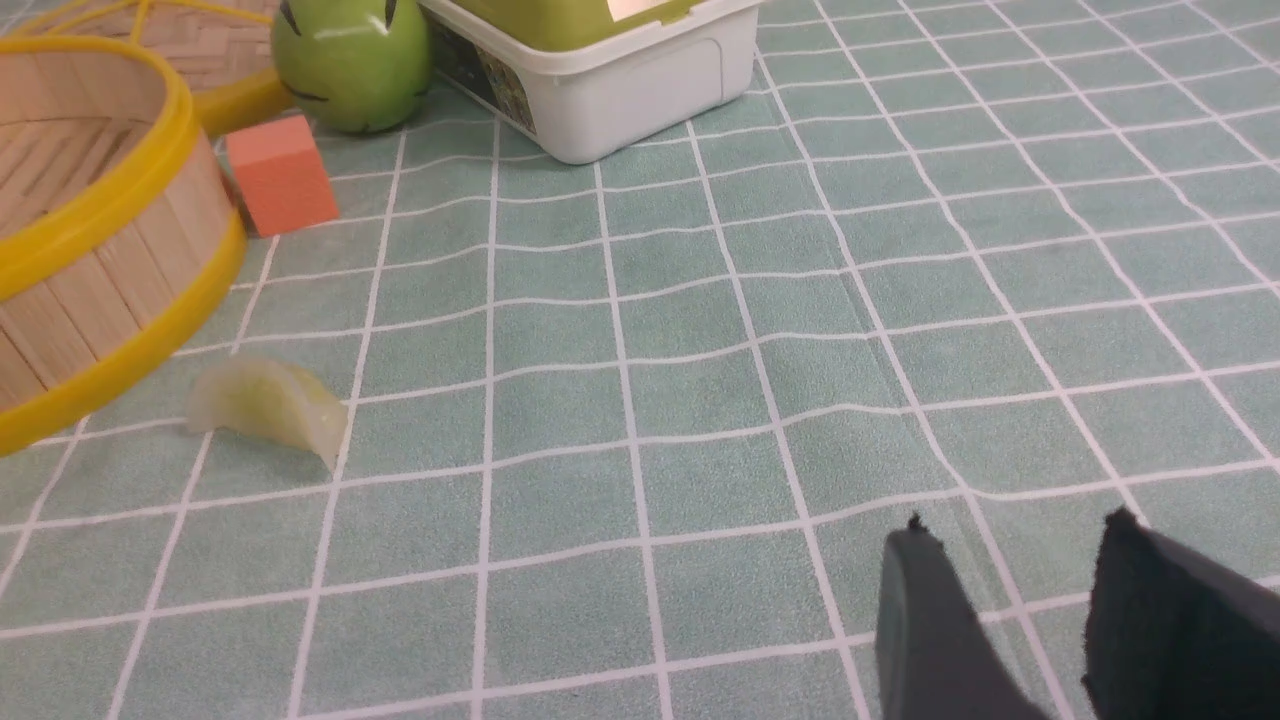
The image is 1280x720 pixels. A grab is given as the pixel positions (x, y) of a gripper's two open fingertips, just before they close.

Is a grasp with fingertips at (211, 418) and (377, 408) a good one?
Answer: No

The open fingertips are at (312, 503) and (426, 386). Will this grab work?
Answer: No

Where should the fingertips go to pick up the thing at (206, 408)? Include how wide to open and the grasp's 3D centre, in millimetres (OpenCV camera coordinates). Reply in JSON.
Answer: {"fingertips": [[224, 473], [323, 355]], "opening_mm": 59, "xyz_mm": [-132, 12, 315]}

